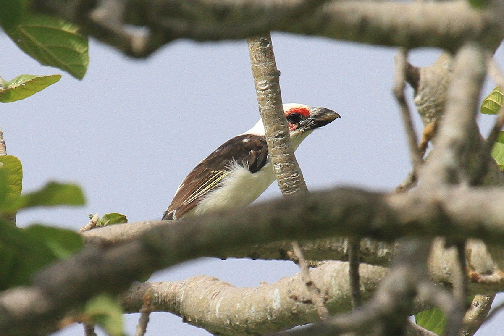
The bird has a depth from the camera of 76.7 cm.
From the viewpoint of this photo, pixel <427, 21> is 36.8 cm away.
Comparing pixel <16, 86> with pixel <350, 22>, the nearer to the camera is pixel <350, 22>.
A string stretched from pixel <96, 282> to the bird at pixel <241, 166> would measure 41.7 cm.
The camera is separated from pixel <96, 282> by 35.5 cm.
